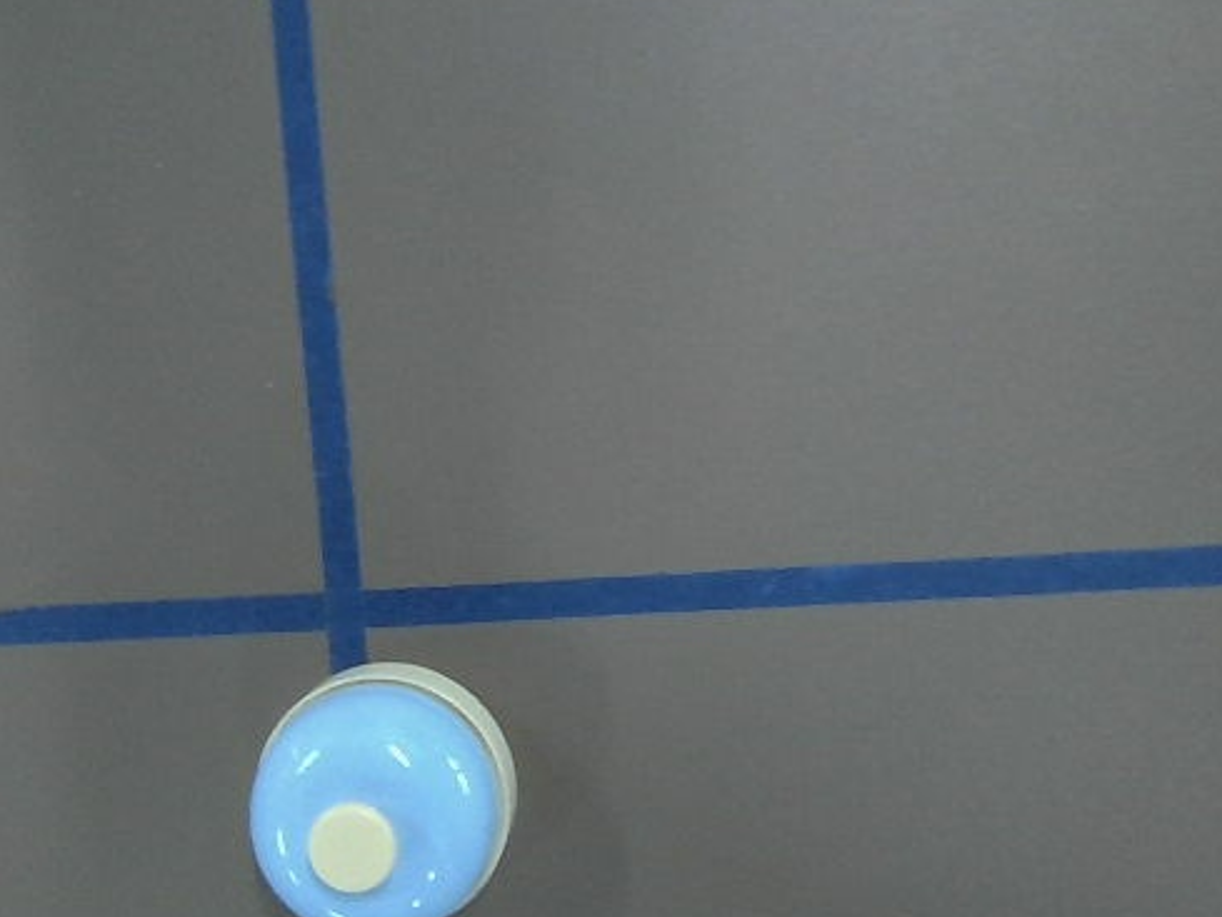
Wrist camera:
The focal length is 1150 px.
- Looking at the light-blue bell at (383, 790), how wide is it?
a: 2.0 centimetres
b: 6.4 centimetres
c: 3.6 centimetres
- b: 6.4 centimetres
